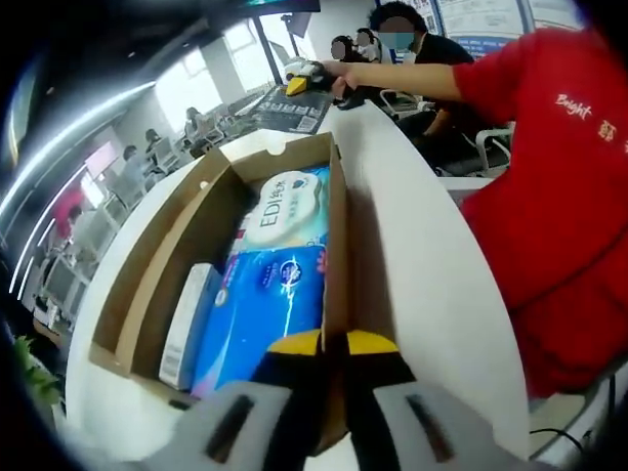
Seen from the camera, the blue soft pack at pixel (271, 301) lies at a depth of 145mm.
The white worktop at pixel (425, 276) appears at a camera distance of 182mm.
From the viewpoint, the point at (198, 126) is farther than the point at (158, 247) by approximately 2641mm.
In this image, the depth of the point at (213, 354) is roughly 128mm.
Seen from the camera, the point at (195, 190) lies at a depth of 343mm.
